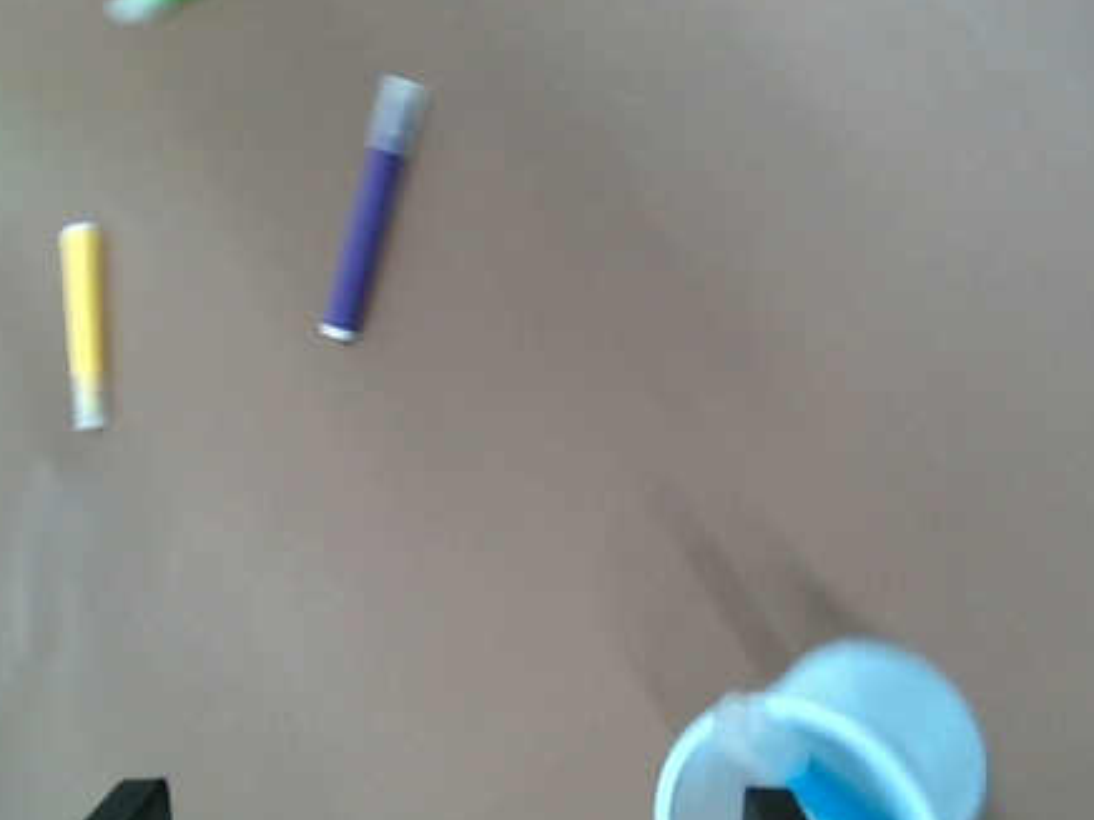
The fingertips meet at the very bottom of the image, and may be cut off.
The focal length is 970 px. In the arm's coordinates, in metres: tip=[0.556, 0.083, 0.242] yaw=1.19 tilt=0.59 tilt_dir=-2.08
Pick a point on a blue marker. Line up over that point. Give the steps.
Blue marker: pixel (856, 813)
Where the gripper would land: (854, 585)
Gap right in the image ≈ 0.018 m
Gap up in the image ≈ -0.063 m
Image right, in the arm's axes = (cos(yaw), sin(yaw)) = (cos(1.19), sin(1.19)) = (0.372, 0.928)
Image up, in the arm's axes = (-sin(yaw), cos(yaw)) = (-0.928, 0.372)
Move = gap right · image right + gap up · image up = 0.018 · (0.372, 0.928) + (-0.063) · (-0.928, 0.372) = (0.065, -0.007) m
Target = tip + move = (0.556, 0.083) + (0.065, -0.007) = (0.621, 0.076) m
Distance to move = √(0.065² + (-0.007)²) = 0.065 m
Lined up already (within 0.02 m)? 0.065 ≥ 0.02, so no
